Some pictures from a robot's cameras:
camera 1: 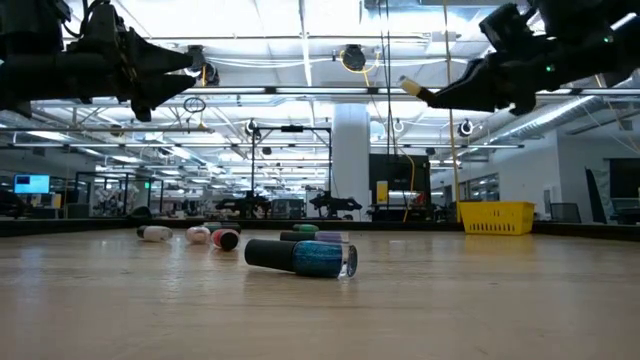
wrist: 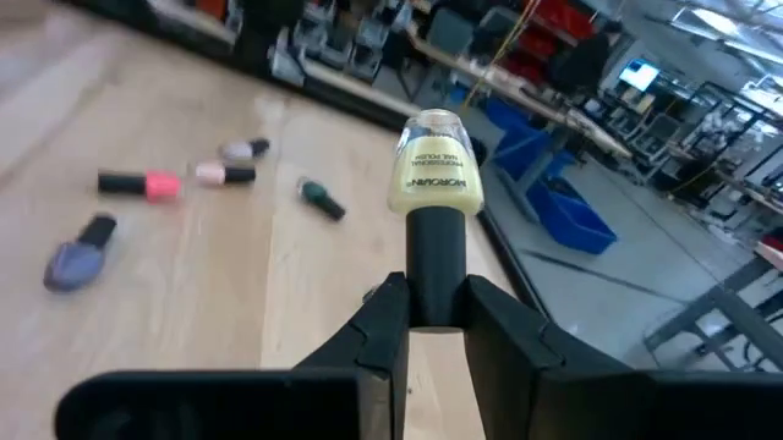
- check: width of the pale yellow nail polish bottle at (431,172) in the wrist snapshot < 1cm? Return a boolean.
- False
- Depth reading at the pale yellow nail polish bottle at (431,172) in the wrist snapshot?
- 10.9cm.
